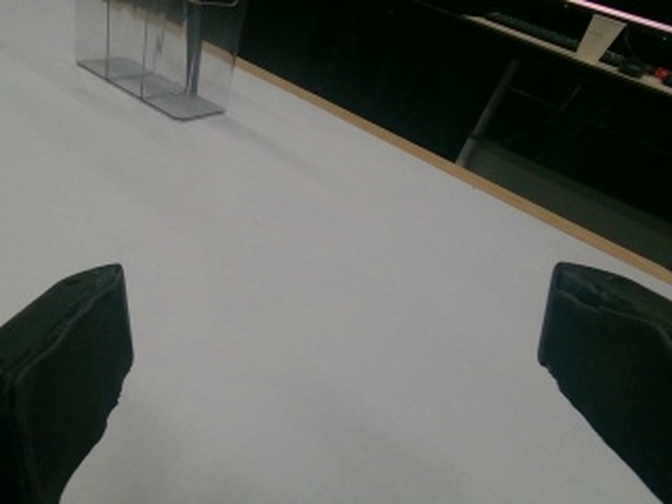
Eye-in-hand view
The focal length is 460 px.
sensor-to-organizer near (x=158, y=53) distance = 32.8 cm.
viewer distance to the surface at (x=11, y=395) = 5.2 cm.
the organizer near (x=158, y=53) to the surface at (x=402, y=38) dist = 186.6 cm.
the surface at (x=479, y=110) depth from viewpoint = 174.6 cm.
